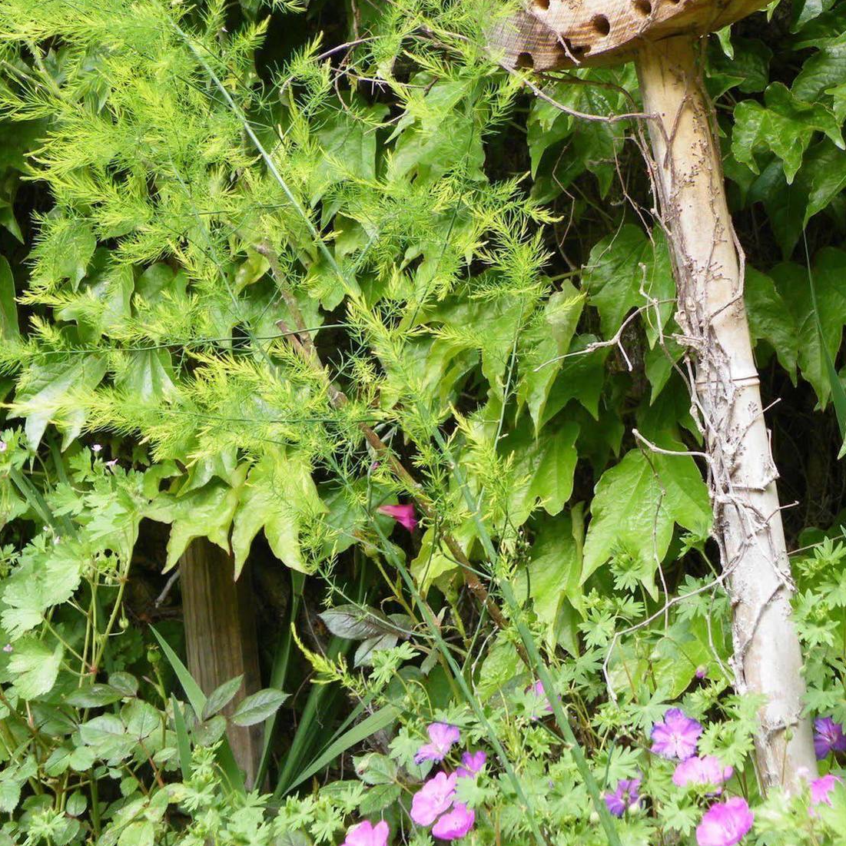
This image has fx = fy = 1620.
Question: depth from camera for the point at column 151, row 163
Answer: around 1.19 m

Question: Checking: how far is the wooden post at column 725, row 400 from my camera right now?
Answer: around 1.14 m

Question: Depth of the point at column 611, row 534 from the viewer?
Answer: around 1.32 m

Question: Depth of the point at column 549, row 485 from the viewer?
Answer: around 1.38 m

Question: How far off is the point at column 638, row 503 from whoever took this picture?
Answer: around 1.33 m

